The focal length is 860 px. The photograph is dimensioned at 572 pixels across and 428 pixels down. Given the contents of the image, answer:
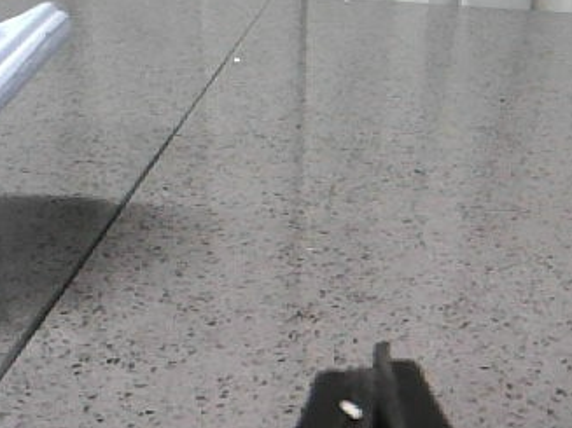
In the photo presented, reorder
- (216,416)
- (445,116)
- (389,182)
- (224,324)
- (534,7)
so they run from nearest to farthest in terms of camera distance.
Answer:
(216,416), (224,324), (389,182), (445,116), (534,7)

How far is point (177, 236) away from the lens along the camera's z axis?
13.25 inches

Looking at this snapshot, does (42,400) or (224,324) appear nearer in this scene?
(42,400)

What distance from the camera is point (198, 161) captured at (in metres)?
0.403

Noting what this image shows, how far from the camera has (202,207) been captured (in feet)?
1.182

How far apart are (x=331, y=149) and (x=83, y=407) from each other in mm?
208

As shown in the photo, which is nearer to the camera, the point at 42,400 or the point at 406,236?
the point at 42,400

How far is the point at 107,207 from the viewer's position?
1.175 ft

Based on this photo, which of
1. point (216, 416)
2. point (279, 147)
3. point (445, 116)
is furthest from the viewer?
point (445, 116)

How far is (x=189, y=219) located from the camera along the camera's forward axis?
0.350m

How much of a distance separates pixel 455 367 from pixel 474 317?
0.031 meters

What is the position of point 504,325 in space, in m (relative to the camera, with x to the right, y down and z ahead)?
(0.073, 0.038, 0.286)

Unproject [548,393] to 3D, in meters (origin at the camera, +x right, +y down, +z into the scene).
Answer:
(0.079, 0.054, 0.255)

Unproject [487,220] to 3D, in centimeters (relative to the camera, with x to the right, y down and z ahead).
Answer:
(8.4, 0.3, 35.5)

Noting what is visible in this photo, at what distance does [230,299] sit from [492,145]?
0.632 feet

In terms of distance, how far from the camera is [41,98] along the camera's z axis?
47.3 centimetres

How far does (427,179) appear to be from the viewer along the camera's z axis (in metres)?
0.391

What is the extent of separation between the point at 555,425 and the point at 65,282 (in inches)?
6.70

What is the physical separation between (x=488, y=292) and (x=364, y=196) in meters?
0.086

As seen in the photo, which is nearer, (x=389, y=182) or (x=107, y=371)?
(x=107, y=371)

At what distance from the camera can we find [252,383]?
25.8 cm

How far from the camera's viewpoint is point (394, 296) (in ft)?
0.987
